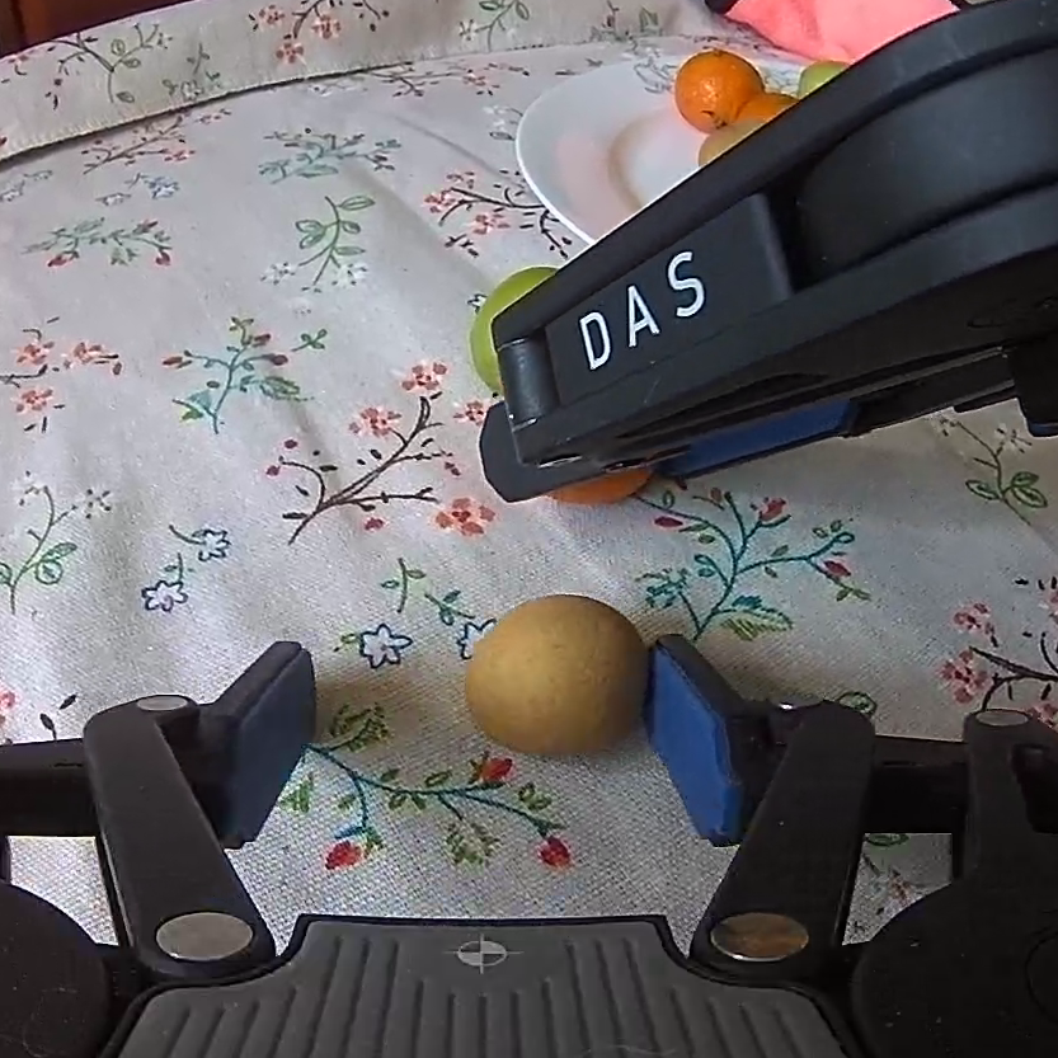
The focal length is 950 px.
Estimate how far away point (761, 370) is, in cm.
8.3
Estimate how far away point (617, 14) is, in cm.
41.3
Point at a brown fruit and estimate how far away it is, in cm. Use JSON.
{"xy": [553, 673], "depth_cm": 14.7}
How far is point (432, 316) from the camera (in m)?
0.24
